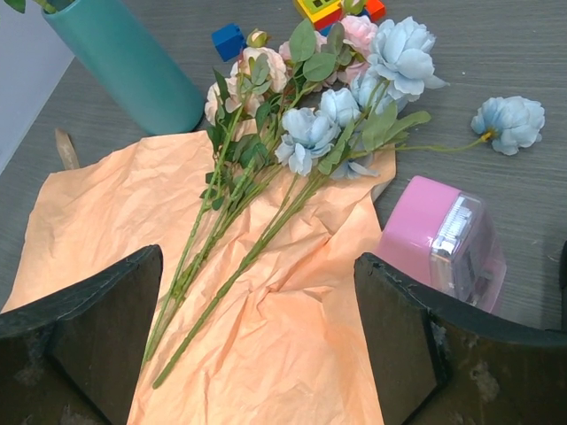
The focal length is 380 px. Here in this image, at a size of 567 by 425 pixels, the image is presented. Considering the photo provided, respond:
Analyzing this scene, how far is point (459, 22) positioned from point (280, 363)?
1.482 ft

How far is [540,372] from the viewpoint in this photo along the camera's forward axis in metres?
0.053

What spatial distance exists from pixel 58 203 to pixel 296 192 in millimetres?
385

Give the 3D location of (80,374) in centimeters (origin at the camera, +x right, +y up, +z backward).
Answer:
(-4.5, -3.6, -8.2)

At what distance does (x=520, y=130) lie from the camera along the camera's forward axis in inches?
14.02

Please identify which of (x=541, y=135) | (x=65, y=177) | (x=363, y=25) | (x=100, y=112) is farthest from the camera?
(x=100, y=112)

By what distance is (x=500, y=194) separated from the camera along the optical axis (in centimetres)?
37.8

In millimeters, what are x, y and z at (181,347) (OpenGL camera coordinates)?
(-112, -147, -409)

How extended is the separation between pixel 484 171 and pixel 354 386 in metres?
0.245

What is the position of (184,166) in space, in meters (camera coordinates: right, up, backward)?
(-0.136, 0.062, -0.517)

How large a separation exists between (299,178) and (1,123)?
2.084 ft

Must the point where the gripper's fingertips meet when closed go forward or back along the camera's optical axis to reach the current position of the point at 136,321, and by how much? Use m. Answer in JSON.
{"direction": "back", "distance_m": 0.030}

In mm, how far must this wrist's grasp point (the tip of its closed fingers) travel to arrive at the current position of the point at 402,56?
260

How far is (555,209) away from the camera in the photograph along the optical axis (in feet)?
1.172

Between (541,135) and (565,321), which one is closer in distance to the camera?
(565,321)

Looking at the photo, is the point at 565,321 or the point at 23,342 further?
the point at 565,321

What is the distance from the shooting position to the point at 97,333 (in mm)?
91

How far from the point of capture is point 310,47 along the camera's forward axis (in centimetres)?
44.9

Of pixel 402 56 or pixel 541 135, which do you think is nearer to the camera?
pixel 402 56

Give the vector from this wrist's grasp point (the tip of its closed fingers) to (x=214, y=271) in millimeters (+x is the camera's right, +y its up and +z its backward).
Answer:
(-67, -50, -283)

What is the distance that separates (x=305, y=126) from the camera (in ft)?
1.226

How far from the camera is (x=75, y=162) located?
601 mm

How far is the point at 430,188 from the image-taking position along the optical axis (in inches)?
7.77

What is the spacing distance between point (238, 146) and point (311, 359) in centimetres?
26.3

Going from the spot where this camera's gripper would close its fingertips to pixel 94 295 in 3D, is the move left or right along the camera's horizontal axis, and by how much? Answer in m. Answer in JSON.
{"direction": "left", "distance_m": 0.036}

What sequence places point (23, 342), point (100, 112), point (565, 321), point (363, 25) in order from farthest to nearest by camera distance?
point (100, 112) > point (363, 25) > point (565, 321) > point (23, 342)

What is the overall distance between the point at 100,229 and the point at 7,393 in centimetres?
50.3
